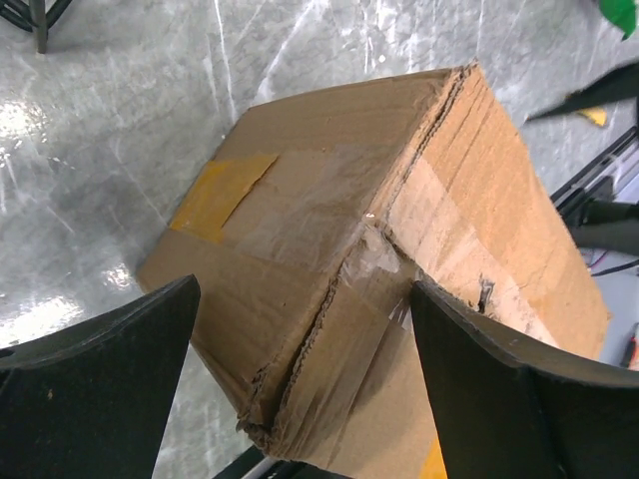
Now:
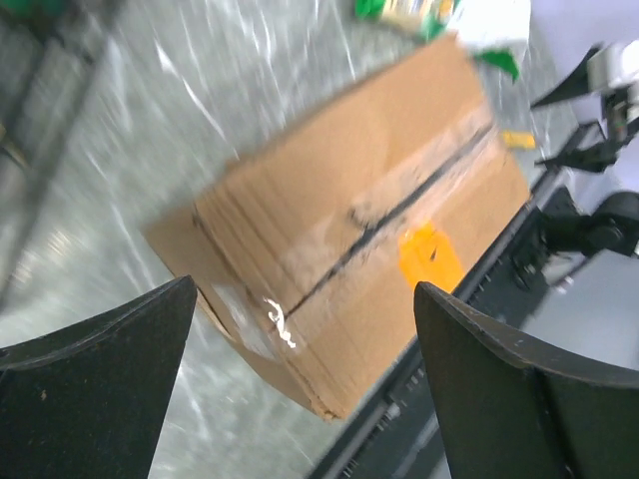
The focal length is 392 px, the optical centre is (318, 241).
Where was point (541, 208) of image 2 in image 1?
[586, 189]
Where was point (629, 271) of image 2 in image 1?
[627, 283]
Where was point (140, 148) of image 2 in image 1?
out of view
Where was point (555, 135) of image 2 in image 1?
[617, 123]
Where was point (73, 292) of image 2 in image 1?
[139, 66]
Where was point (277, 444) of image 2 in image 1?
hidden
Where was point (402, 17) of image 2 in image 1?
out of view
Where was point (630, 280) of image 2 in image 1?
[625, 292]
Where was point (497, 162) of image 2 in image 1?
out of view
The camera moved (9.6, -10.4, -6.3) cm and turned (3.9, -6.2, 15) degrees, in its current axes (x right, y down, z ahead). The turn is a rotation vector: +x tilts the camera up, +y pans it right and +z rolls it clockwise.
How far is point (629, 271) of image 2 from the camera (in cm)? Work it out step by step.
In image 1: (627, 283)
Lens distortion: small
Without the rotation = (627, 283) rotated by (-3.9, 6.2, -15) degrees = (707, 219)
Shift in x = 707 - 629 = 78 px
Pixels from centre = 707 - 318 = 389 px
Depth = (focal length * move right - pixels from centre * move ahead) / shift = (392 * 9.6 - 389 * (-6.3)) / 78 = (3763.2 - (-2450.7)) / 78 = 6213.9 / 78 = 79.7 cm
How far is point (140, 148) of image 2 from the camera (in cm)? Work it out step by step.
In image 1: out of view, so can't triangulate
Estimated depth: about 34.6 cm
